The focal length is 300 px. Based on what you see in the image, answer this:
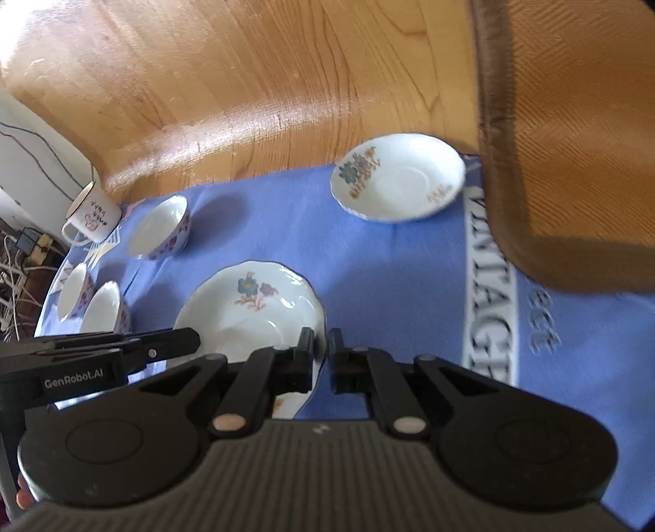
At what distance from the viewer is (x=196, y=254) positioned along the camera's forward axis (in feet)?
1.031

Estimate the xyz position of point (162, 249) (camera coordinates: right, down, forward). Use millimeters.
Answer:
(-164, -13, 293)

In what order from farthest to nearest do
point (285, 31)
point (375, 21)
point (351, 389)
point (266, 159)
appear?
point (266, 159), point (285, 31), point (375, 21), point (351, 389)

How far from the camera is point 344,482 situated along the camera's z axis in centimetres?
4.0

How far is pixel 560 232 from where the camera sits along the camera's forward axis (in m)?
0.166

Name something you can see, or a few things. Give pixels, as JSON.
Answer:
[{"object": "chair", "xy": [573, 143]}]

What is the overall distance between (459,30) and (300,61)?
6.55 inches

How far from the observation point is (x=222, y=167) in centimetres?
38.8

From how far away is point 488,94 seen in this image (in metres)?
0.213

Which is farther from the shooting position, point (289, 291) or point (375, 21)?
point (375, 21)

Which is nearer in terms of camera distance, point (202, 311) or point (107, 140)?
point (202, 311)

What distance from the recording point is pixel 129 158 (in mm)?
465

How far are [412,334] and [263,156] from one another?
0.279 metres

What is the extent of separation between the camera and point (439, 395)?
2.57 inches

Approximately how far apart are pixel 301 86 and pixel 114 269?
0.355m

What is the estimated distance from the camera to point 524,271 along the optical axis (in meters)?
0.171

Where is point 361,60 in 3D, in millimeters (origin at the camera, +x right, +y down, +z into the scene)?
(43, -202, 256)

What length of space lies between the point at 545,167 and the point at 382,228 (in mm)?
161
